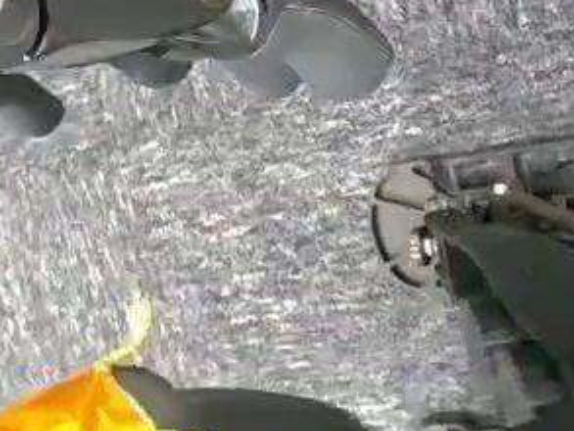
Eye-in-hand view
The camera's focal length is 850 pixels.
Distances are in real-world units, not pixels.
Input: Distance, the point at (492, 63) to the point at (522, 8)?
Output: Approx. 1.4 inches
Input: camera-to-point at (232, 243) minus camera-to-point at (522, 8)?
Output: Approx. 5.1 inches
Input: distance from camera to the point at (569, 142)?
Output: Approx. 21.9 inches
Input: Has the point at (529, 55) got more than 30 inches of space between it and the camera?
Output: No
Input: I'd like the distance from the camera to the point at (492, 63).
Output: Approx. 22.0 inches
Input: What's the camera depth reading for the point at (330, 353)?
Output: Approx. 26.3 inches
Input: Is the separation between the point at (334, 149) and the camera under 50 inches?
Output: Yes
